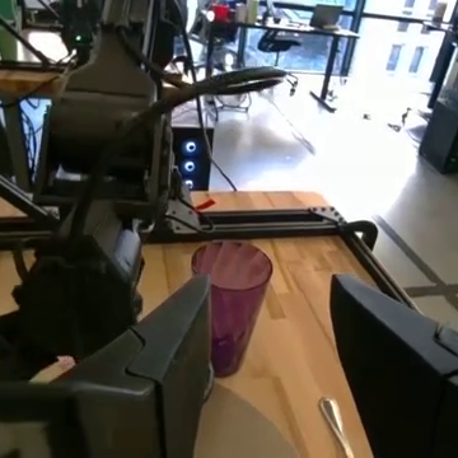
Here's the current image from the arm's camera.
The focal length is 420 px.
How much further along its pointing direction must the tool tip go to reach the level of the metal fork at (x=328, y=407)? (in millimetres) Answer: 290 mm forward.
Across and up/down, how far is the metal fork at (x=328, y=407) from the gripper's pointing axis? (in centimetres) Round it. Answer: Move the gripper 10 cm right and 32 cm down.
